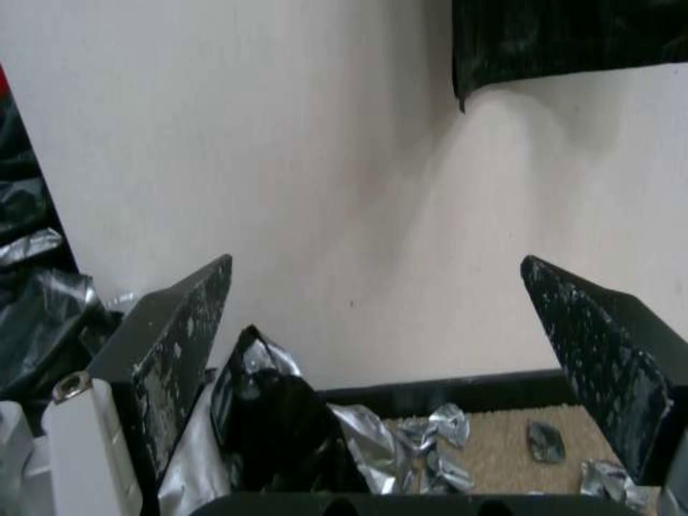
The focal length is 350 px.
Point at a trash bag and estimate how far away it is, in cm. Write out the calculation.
Location: (273, 421)
Edges: (222, 451), (324, 402)
Span in pixels = √((324 - 222)² + (451 - 402)²) = 113 px
Physical span ≈ 11.4 cm
Depth = focal length · physical span / span in pixels = 350 · 11.4 / 113 = 35.3 cm
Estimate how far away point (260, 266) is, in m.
0.47
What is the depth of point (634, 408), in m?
0.08
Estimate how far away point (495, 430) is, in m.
0.52
